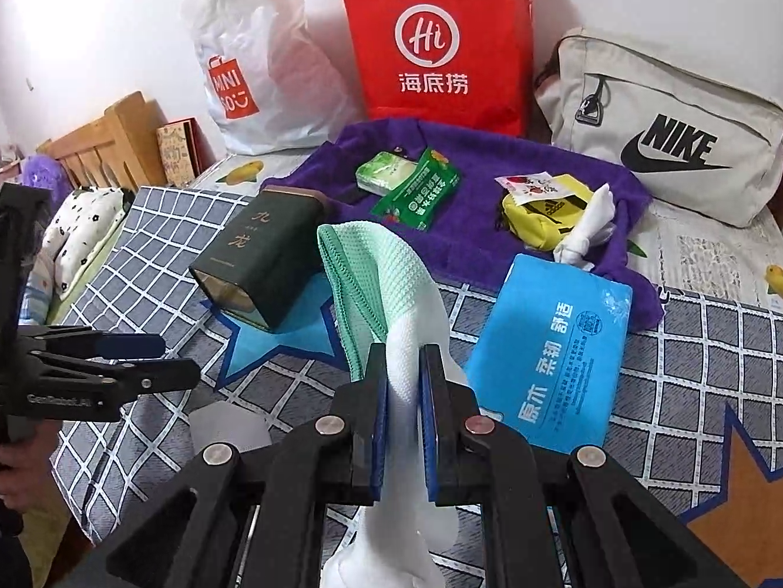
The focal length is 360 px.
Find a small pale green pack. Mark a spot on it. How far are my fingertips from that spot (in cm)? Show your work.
Where the fingertips would meet: at (407, 361), depth: about 12.9 cm
Small pale green pack: at (384, 171), depth: about 38.3 cm
Ahead = object depth - fingertip depth = 38.3 - 12.9 = 25.4 cm
Right of the fingertips: about -2.3 cm
Down from the fingertips: about -13.4 cm
Distance = sqrt(ahead^2 + right^2 + down^2) = sqrt(25.4^2 + (-2.3)^2 + (-13.4)^2) = 28.8 cm
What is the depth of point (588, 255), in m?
0.286
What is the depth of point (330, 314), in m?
0.293
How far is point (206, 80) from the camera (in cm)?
45.9
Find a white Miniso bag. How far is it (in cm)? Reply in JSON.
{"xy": [255, 62], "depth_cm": 39.4}
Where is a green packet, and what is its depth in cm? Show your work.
Pixel: (417, 197)
Opposite edges: (403, 181), (436, 211)
Size in the image = sqrt((436 - 403)^2 + (211 - 181)^2) = 45 px
Physical size: about 4.4 cm
Depth = focal length * physical size / size in the image = 360 * 4.4 / 45 = 35.2 cm
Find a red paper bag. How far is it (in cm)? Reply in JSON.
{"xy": [438, 39], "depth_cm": 38.0}
